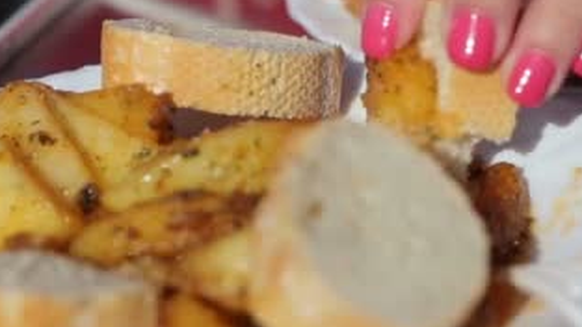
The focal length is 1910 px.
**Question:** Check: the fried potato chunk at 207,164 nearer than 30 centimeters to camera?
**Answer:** Nope

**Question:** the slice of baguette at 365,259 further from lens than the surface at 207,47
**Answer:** Nope

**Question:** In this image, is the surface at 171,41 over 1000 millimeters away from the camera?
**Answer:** Nope

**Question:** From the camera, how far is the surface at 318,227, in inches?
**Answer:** Approximately 16.1 inches

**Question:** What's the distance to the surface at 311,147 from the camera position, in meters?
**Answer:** Approximately 0.423 meters

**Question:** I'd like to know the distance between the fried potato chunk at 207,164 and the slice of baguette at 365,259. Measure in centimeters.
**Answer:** Approximately 6.4 centimeters

